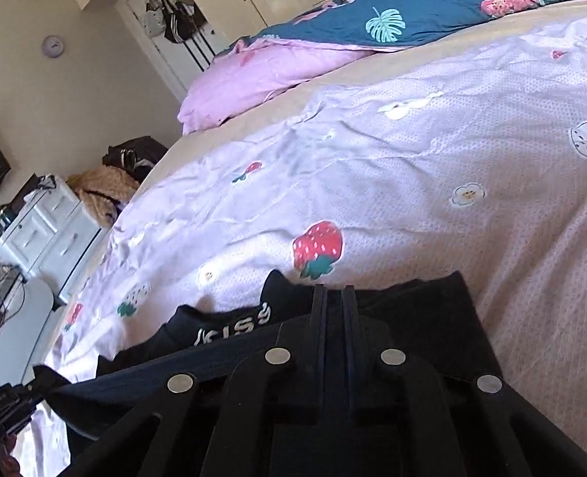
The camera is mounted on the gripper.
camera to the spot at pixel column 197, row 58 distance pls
110.7 in or so.
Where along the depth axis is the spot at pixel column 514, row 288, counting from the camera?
Somewhere near 6.2 in.
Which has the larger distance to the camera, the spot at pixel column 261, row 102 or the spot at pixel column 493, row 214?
That would be the spot at pixel column 261, row 102.
